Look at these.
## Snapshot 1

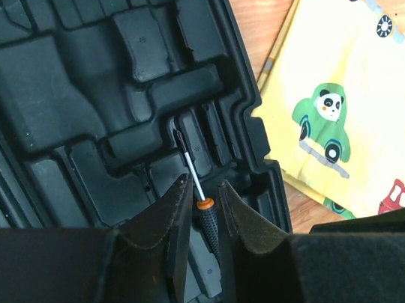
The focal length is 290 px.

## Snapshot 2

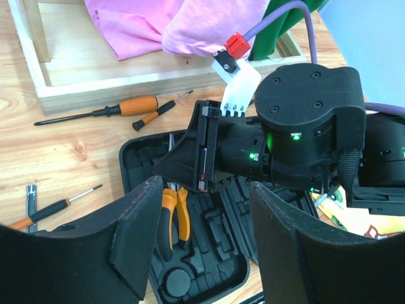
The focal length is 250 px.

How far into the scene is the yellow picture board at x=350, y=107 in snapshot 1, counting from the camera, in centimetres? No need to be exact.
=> The depth is 26 cm.
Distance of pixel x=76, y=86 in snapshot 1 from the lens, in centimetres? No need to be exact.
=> The camera is 16 cm from pixel x=76, y=86 in snapshot 1.
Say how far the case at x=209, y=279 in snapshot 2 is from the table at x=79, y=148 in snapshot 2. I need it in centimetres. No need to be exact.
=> Straight line: 27 cm.
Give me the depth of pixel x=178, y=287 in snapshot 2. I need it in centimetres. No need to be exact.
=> Around 33 cm.
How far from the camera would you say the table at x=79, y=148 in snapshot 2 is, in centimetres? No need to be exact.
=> The depth is 37 cm.
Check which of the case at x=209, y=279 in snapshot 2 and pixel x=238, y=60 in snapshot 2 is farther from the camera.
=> It would be the case at x=209, y=279 in snapshot 2.
